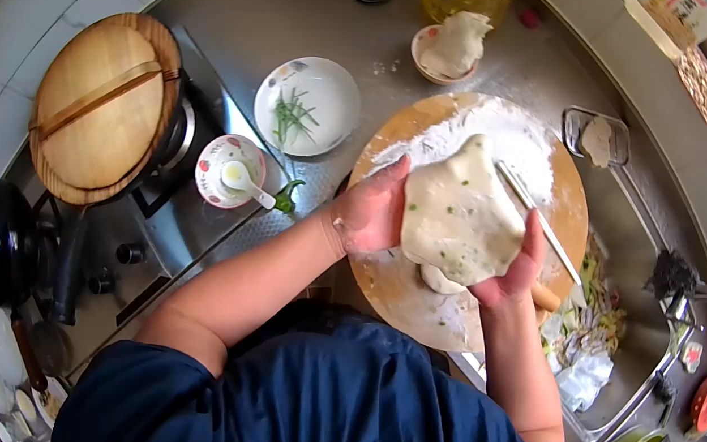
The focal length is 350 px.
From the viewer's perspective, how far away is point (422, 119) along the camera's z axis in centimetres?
50.3

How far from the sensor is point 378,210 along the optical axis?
366 mm

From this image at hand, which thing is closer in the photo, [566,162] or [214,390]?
[214,390]

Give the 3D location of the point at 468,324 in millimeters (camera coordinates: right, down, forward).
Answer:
(168, 155, 481)

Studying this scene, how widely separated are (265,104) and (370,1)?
0.298 meters

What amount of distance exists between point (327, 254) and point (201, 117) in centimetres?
38.6

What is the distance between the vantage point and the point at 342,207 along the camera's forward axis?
1.172 ft

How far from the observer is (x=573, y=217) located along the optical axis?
48.7cm

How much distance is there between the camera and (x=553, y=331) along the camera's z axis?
716 millimetres

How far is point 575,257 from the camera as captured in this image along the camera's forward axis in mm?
483

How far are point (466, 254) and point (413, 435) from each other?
7.62 inches

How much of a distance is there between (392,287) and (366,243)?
13.6 cm

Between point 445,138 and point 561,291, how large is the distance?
310 millimetres

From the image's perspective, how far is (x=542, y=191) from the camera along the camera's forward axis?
491 mm

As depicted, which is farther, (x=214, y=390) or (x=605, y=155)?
(x=605, y=155)

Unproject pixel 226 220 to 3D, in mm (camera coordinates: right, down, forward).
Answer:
(-218, 1, 573)

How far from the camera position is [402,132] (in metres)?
0.504

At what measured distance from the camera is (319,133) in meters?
0.555

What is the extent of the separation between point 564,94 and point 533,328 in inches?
18.44

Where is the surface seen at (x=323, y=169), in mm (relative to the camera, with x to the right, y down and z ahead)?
(-50, -86, 582)
